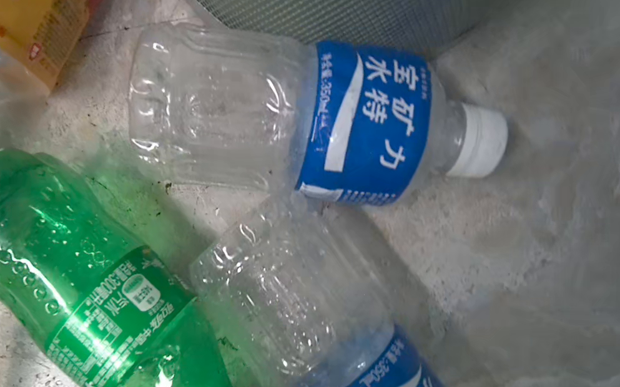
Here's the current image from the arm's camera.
Length of the straight line joining the spot at pixel (x=160, y=273) and the spot at pixel (x=124, y=89)? Give it in cm. Number only.

10.9

Compute the depth of the spot at pixel (x=160, y=273) in camera coordinates. Give it in cm. Number only.

16.5

I'm wondering how far the spot at pixel (x=469, y=15) is from the spot at pixel (x=352, y=51). Give it in cm. Number only.

6.9

From the camera's point of view, is the spot at pixel (x=21, y=122) more than 14 centimeters away? Reply YES or NO.

YES

At what distance from the camera does the spot at pixel (x=158, y=0) appear? Give it in cm. Number only.

23.6

